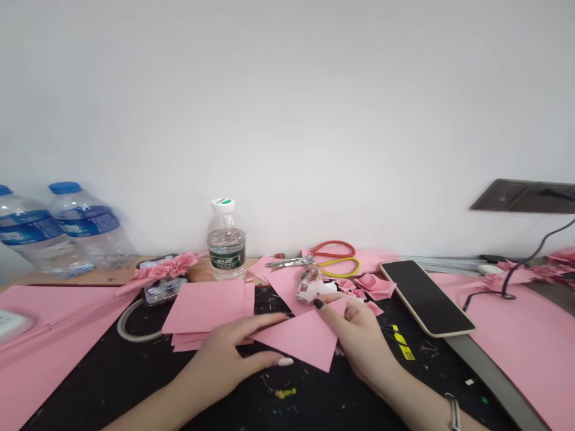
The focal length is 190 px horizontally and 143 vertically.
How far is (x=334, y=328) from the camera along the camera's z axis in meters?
0.229

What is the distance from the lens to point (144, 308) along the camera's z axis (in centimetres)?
30.6

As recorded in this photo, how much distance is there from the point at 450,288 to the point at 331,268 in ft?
0.751

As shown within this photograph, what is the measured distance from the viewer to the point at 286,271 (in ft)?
1.328

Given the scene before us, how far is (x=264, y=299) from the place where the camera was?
342 mm

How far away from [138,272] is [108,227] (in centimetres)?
11.8

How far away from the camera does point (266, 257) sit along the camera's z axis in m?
0.449

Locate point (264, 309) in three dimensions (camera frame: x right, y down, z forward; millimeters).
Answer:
(-40, 216, 326)

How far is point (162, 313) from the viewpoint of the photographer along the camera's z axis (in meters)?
0.301

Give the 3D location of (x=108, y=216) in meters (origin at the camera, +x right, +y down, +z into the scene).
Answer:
(-0.313, 0.002, 0.333)

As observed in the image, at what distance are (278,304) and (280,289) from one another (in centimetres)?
3.5

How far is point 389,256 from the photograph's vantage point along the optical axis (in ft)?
1.387

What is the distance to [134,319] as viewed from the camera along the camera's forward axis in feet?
0.965

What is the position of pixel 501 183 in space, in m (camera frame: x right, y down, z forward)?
(0.404, -0.081, 0.352)

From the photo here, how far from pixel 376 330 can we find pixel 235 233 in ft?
0.852

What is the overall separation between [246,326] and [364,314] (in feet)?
0.479

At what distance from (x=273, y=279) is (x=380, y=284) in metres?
0.208

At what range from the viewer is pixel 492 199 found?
0.376m
